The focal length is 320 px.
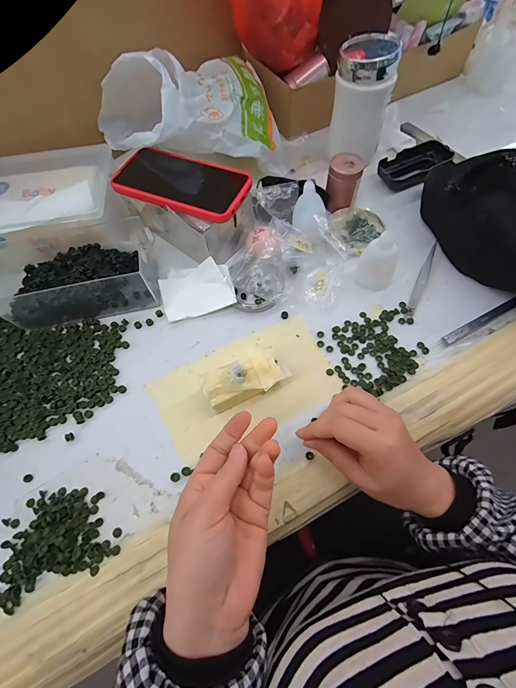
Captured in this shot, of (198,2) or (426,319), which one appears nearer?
(426,319)

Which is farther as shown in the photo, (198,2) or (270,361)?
(198,2)

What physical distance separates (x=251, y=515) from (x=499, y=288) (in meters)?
0.38

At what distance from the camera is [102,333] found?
0.40m

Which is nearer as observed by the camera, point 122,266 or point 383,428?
point 383,428

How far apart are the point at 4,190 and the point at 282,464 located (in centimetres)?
47.7

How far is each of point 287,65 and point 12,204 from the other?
441mm

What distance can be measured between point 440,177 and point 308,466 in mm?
402

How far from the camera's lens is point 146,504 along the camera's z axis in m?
0.31

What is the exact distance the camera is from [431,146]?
487mm

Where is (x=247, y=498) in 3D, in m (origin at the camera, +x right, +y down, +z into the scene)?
(-0.008, 0.119, 0.244)

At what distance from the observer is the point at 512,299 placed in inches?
14.78

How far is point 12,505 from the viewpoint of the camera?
31.6 centimetres

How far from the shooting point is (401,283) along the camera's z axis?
411mm

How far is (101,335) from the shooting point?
39.4 cm

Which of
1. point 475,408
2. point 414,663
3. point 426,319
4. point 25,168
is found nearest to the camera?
point 414,663

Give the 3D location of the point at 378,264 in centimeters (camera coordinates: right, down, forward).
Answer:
(14.0, -9.2, 36.9)

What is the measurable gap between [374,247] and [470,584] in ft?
1.02

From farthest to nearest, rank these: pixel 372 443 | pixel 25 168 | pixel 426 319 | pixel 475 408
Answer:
pixel 25 168 → pixel 426 319 → pixel 475 408 → pixel 372 443

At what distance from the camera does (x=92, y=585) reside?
0.916ft

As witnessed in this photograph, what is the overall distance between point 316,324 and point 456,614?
27.3 cm

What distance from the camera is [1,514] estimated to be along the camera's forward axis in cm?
31.4

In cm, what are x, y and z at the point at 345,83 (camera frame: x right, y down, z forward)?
(11.5, -34.1, 41.7)
